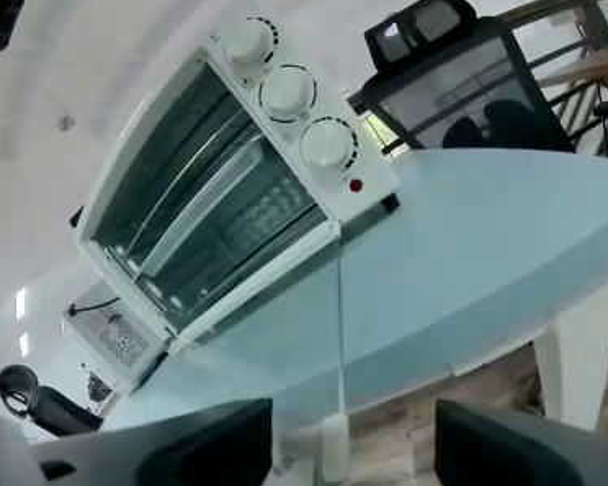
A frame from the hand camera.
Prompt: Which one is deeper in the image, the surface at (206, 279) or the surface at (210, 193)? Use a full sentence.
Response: Of the surface at (210, 193) and the surface at (206, 279), the one farther from the camera is the surface at (206, 279).

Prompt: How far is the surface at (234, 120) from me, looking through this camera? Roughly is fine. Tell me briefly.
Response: The surface at (234, 120) sits 26 centimeters from the camera.

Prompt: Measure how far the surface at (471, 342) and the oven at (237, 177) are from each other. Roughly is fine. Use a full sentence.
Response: Measured in 3D, the distance from the surface at (471, 342) to the oven at (237, 177) is 27 centimeters.

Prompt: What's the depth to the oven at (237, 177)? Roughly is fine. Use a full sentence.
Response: The oven at (237, 177) lies at roughly 28 centimeters from the camera.

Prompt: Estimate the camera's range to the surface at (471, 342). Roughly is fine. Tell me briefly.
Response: The depth of the surface at (471, 342) is 8 centimeters.

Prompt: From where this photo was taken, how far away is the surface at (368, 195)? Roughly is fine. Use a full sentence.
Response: In this image, the depth of the surface at (368, 195) is roughly 23 centimeters.

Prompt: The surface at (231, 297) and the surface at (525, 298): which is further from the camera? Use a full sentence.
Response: In terms of distance to the camera, between the surface at (231, 297) and the surface at (525, 298) the larger belongs to the surface at (231, 297).

